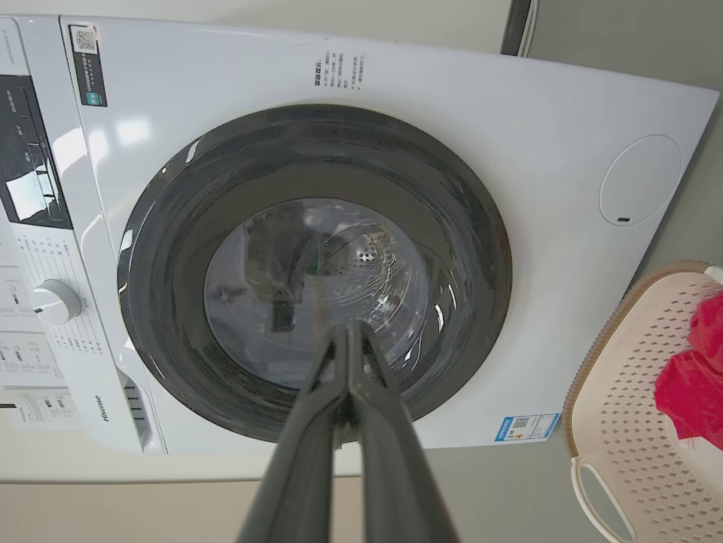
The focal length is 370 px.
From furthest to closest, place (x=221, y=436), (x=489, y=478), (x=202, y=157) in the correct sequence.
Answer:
(x=489, y=478), (x=221, y=436), (x=202, y=157)

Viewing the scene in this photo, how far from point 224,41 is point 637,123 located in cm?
47.3

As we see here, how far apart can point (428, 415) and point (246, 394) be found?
1.028 feet

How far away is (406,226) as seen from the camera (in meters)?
0.482

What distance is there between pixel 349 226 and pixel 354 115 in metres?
0.147

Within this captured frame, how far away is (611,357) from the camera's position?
1.590 feet

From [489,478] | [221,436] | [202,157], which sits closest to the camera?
[202,157]

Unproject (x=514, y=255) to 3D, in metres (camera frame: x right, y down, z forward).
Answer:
(0.207, -0.022, 0.521)

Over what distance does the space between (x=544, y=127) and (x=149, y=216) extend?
1.510 ft

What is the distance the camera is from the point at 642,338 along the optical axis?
465 mm

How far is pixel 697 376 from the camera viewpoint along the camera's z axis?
1.413 feet

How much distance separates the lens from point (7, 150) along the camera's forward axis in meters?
0.413

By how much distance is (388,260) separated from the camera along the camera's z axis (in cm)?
53.6

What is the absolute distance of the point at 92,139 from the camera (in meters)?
0.411

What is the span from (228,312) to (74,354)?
9.89 inches

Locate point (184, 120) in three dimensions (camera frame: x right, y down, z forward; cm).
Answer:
(-18.8, -16.1, 40.2)

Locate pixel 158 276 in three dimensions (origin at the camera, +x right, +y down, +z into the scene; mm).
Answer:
(-251, 6, 454)

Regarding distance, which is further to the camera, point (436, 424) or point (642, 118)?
point (436, 424)

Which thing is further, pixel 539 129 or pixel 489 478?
pixel 489 478

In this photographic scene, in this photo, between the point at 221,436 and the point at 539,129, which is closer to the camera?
the point at 539,129

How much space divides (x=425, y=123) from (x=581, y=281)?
33.4 centimetres

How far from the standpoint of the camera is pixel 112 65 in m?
0.384

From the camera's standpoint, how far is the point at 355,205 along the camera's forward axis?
48.8 cm
